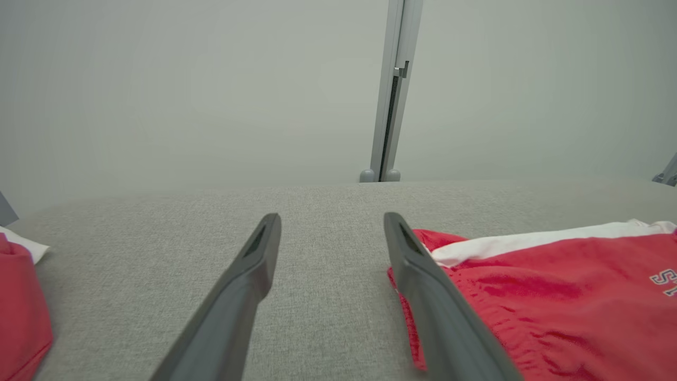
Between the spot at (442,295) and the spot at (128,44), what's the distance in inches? 27.5
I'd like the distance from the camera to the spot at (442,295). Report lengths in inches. 2.7
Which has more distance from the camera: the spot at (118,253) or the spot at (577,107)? spot at (577,107)
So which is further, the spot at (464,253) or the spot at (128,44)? spot at (128,44)
